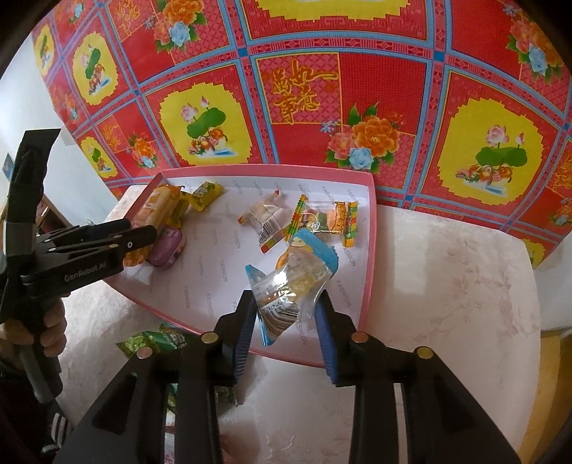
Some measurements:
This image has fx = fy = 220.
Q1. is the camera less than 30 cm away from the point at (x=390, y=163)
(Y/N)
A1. Y

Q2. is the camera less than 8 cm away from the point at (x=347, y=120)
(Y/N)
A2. N

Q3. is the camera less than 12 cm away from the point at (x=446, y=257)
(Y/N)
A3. N

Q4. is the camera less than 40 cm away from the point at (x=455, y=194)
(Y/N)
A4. Y

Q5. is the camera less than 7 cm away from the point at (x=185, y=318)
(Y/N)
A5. N

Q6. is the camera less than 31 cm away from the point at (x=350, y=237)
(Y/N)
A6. Y

